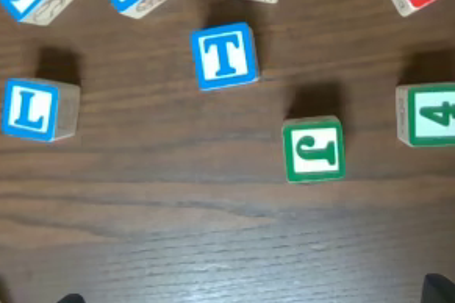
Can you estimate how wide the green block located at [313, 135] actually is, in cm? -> 2.9 centimeters.
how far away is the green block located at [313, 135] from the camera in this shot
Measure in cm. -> 25.7 centimeters.
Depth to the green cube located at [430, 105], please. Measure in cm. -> 25.0 centimeters.
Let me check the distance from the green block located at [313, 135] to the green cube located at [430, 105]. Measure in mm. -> 59 millimeters.
